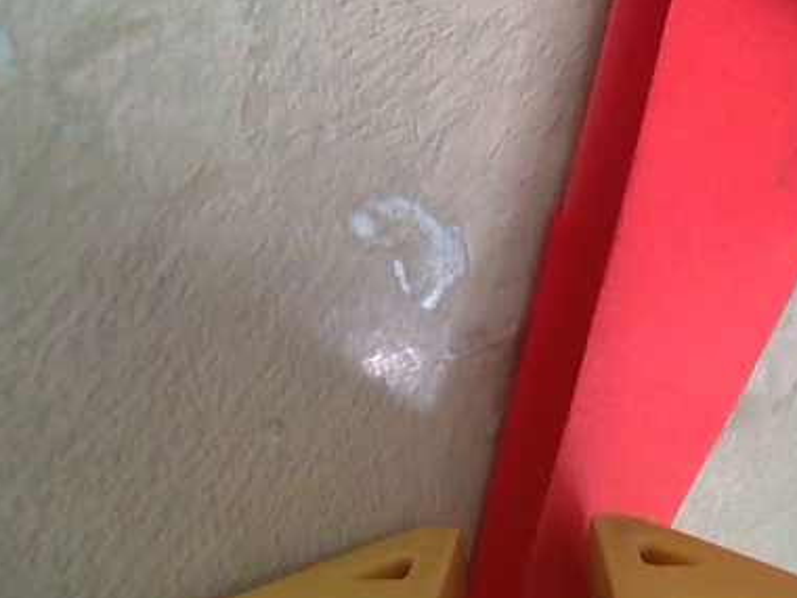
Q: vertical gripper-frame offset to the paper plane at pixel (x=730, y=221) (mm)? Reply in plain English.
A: Go 30 millimeters up.
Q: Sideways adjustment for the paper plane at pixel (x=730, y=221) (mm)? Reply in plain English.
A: Close to 27 millimeters to the right.
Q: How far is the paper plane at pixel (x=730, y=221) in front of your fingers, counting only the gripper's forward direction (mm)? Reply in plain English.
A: Something like 27 millimeters.
